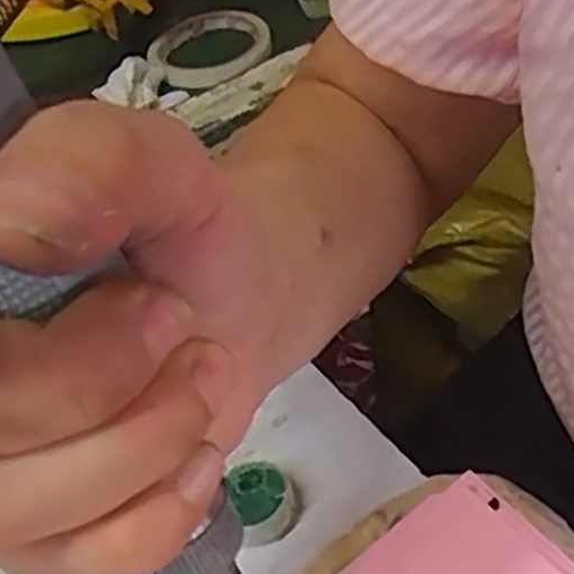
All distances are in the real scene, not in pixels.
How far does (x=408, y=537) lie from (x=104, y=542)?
18.2 centimetres

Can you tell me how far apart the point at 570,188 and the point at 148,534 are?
18.8 centimetres

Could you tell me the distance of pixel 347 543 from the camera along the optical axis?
31.1 centimetres

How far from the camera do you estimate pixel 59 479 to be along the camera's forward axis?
0.135 meters

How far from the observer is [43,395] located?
0.426 ft

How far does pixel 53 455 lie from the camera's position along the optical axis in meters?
0.134

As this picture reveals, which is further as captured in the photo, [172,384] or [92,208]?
[172,384]

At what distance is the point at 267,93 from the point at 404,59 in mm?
284

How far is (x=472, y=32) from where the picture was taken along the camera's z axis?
0.297 meters

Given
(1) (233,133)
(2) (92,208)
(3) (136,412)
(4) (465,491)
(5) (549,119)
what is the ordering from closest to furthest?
(2) (92,208), (3) (136,412), (5) (549,119), (4) (465,491), (1) (233,133)

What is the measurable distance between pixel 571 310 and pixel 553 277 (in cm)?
1.3

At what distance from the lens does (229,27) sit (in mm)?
676

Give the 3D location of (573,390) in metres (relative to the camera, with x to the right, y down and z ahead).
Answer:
(0.113, 0.040, 0.330)

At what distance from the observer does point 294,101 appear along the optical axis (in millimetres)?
358

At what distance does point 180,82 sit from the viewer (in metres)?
0.620

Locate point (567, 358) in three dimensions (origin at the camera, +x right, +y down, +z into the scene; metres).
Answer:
(0.109, 0.028, 0.325)

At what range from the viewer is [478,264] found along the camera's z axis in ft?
2.303

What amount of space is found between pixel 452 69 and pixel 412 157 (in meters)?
0.057

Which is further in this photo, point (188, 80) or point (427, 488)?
point (188, 80)

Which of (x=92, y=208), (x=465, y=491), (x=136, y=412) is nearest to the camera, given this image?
(x=92, y=208)

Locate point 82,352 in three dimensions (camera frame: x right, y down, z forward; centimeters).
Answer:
(-3.2, 1.0, 13.1)

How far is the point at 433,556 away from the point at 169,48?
48.5 centimetres

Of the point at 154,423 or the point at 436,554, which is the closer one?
the point at 154,423
